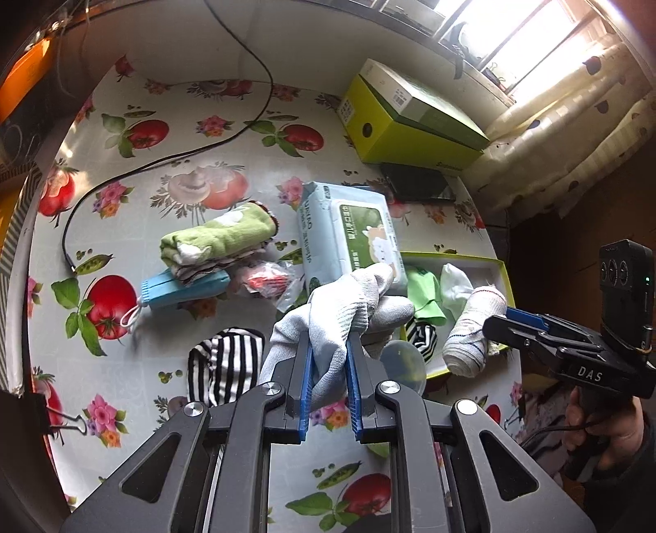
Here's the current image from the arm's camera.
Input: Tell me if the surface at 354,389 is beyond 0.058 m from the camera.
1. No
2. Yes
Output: 2.
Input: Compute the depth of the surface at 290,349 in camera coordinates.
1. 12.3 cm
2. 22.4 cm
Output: 1.
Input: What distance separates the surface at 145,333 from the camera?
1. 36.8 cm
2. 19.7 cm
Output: 2.
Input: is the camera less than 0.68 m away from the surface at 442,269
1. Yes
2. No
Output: 1.
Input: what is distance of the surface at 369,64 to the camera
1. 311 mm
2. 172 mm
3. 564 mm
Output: 1.
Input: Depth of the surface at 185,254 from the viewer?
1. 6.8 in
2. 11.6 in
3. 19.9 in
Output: 1.
